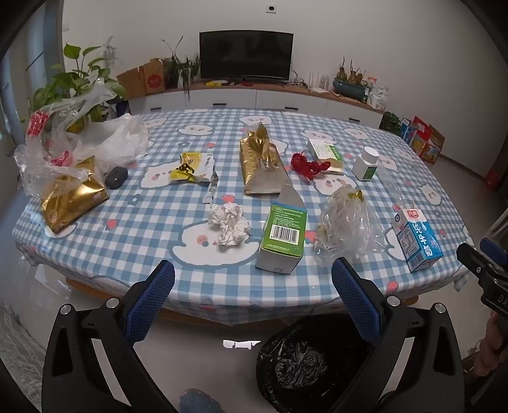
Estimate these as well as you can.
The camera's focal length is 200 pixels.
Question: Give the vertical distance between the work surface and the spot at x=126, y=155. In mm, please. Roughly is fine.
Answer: approx. 33 mm

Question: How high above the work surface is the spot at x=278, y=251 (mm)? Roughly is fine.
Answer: approx. 49 mm

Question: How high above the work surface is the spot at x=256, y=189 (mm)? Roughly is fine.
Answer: approx. 15 mm

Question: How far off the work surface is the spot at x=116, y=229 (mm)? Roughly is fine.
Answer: approx. 0 mm

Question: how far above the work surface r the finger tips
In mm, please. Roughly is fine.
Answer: approx. 111 mm

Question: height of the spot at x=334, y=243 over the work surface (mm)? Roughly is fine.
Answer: approx. 40 mm

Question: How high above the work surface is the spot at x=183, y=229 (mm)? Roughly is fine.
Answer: approx. 0 mm

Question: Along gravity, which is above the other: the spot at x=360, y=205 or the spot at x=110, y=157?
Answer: the spot at x=360, y=205

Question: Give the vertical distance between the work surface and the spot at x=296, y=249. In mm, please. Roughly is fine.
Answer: approx. 48 mm

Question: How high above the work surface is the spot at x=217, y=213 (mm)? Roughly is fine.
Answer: approx. 30 mm

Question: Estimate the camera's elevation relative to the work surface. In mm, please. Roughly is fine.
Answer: approx. 232 mm

